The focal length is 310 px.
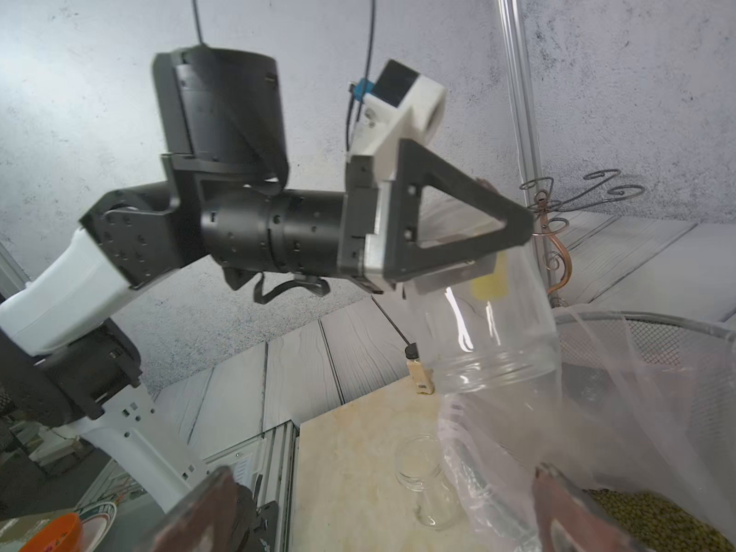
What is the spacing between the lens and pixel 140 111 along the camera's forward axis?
0.55m

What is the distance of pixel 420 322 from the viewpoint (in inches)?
7.31

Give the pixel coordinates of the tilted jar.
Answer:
(488, 334)

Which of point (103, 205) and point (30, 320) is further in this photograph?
point (30, 320)

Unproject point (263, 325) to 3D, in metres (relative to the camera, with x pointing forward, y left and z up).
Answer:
(0.680, 0.225, -0.104)

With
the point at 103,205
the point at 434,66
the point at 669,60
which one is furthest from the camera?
the point at 434,66

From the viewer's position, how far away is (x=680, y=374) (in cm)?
24.5

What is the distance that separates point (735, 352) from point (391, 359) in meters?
0.59

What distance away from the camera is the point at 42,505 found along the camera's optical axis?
82.6 centimetres

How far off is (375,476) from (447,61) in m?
0.74

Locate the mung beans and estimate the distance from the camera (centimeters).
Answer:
[656, 521], 28.7 centimeters

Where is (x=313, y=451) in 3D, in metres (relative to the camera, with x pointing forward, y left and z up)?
(0.630, 0.111, -0.339)

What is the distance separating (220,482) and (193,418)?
750 millimetres

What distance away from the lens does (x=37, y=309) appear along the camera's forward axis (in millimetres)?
297

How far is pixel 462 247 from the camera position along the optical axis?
0.489 ft

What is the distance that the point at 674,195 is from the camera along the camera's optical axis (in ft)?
1.47

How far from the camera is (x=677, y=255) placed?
466 millimetres

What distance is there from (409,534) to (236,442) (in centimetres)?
48.0

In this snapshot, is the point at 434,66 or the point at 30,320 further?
the point at 434,66
